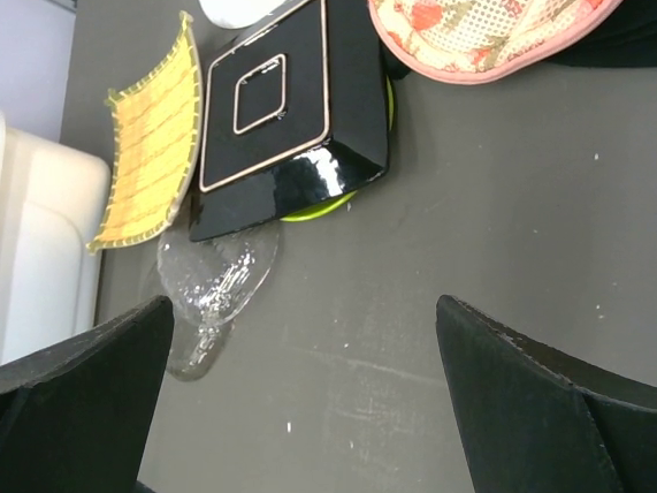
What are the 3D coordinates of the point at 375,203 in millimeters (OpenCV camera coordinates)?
(35, -32, 340)

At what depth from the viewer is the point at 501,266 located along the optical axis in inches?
11.06

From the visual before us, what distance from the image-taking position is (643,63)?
0.242m

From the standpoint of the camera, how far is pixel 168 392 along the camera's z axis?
469 millimetres

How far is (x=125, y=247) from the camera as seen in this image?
0.551m

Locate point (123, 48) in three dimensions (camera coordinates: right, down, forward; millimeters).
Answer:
(-285, -274, 612)

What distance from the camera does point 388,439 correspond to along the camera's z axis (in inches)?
12.36

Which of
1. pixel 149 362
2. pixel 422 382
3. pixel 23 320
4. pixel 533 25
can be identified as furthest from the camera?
pixel 23 320

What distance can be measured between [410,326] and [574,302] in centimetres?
10.3

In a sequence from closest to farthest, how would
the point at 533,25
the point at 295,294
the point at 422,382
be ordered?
the point at 533,25 < the point at 422,382 < the point at 295,294

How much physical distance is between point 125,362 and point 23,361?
2.4cm

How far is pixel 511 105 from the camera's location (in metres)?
0.287

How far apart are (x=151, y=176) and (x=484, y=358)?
46.6cm

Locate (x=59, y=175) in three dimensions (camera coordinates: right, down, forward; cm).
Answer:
(-32.0, -8.4, 52.2)

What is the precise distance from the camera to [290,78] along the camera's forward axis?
0.355m

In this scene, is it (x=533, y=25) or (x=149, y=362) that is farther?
(x=533, y=25)

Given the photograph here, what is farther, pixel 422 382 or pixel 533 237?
pixel 422 382

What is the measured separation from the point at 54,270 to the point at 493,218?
1.601 feet

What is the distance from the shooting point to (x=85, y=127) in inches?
25.90

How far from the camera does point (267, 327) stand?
393 millimetres

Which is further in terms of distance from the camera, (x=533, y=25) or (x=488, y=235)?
(x=488, y=235)

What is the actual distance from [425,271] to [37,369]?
25.8cm

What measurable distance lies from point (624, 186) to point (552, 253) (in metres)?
0.051
